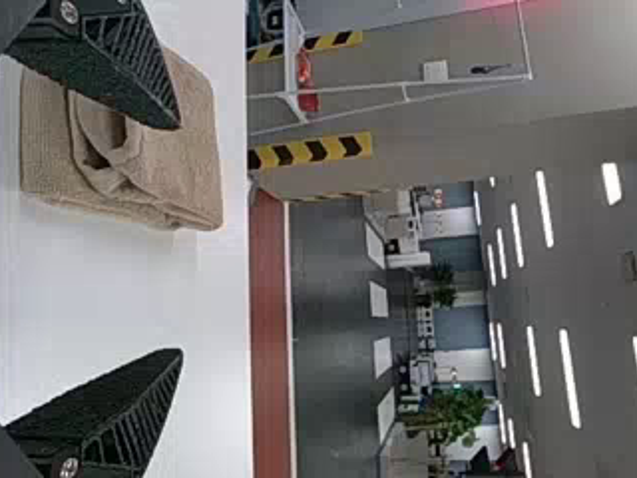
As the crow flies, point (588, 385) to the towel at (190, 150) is 5.9 meters.
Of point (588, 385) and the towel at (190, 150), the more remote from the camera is point (588, 385).
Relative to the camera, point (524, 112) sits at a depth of 2.0 meters.
